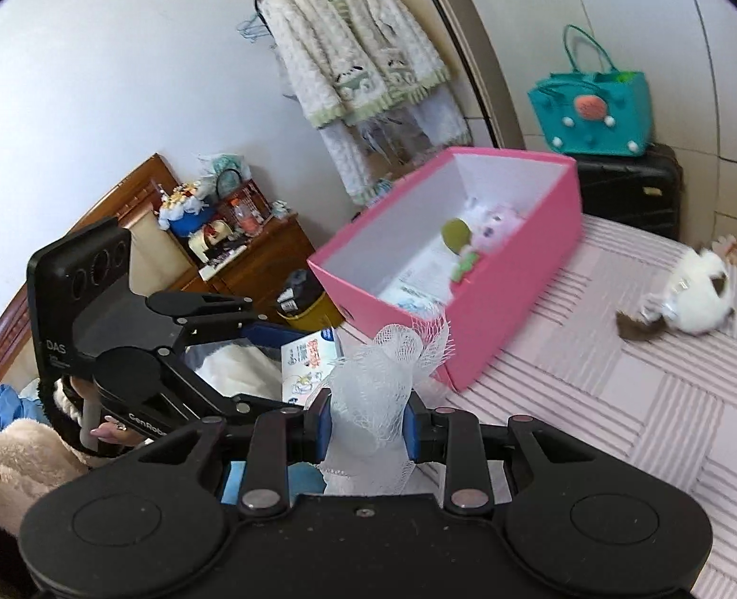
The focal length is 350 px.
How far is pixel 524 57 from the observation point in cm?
83.7

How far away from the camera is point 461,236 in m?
0.47

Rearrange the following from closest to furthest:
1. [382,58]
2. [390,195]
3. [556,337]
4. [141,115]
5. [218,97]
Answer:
1. [556,337]
2. [390,195]
3. [382,58]
4. [141,115]
5. [218,97]

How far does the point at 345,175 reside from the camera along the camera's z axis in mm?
1261

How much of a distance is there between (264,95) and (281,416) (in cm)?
179.0

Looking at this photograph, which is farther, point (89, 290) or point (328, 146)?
point (328, 146)

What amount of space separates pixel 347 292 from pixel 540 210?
0.21 m

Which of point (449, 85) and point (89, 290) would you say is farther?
point (449, 85)

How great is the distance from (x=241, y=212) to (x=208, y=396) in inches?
51.74

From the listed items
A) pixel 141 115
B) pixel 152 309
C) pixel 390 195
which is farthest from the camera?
pixel 141 115

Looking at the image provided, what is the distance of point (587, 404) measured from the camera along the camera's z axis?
0.26 m

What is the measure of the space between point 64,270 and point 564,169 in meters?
0.48

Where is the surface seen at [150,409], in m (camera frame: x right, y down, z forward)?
(-0.106, 0.052, 0.143)

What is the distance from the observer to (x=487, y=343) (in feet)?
1.06

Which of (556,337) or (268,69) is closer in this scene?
(556,337)

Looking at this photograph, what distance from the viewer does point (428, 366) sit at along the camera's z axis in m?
0.15

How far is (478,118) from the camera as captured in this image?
127.7cm

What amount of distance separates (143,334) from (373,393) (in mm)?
153

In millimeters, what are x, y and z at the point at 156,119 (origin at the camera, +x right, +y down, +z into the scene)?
(-956, -836, 1253)

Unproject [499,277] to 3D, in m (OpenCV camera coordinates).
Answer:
(0.117, -0.020, 0.302)

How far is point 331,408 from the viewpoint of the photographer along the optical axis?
133 millimetres

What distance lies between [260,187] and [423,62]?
972mm

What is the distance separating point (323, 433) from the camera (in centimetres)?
10.7
